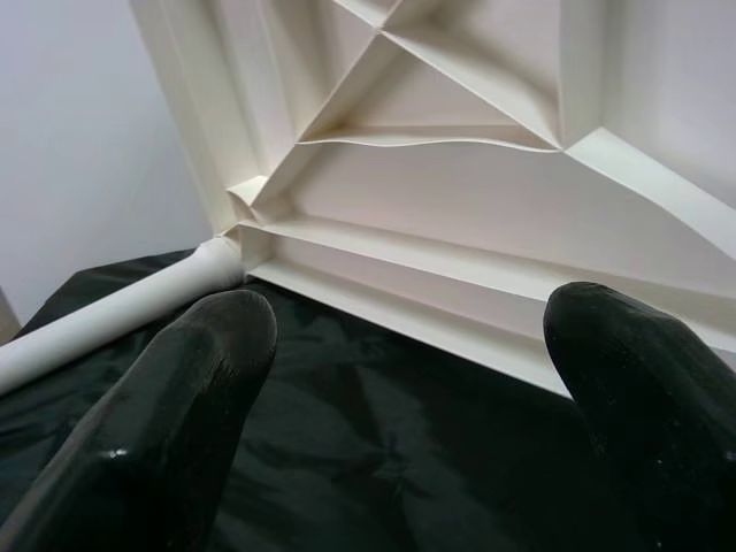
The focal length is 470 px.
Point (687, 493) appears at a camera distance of 6.1 centimetres.
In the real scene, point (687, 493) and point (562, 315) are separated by 3.9 centimetres, point to point.
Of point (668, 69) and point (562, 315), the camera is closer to point (562, 315).
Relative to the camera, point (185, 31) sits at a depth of 34.8 centimetres.
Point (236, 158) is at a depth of 40.4 centimetres.
